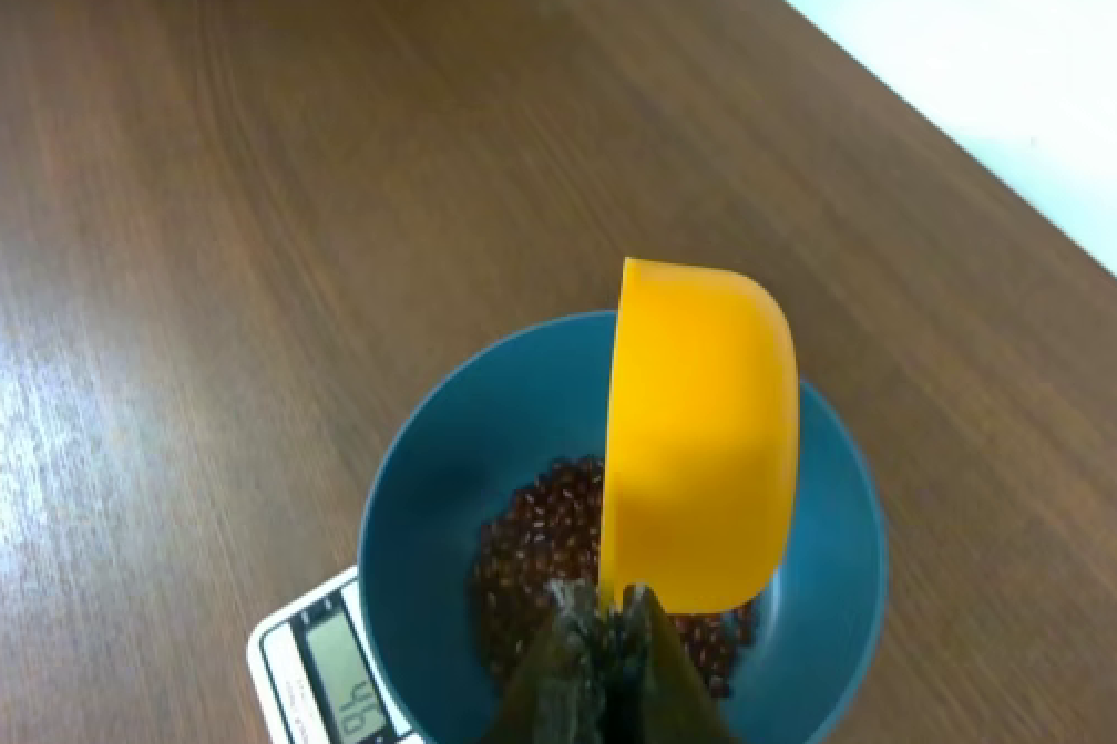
- Grasp planning: width of the yellow scoop? [inches]
- 1.2 in.
- So how long's the yellow scoop?
(a) 1.3 in
(b) 2.2 in
- (b) 2.2 in
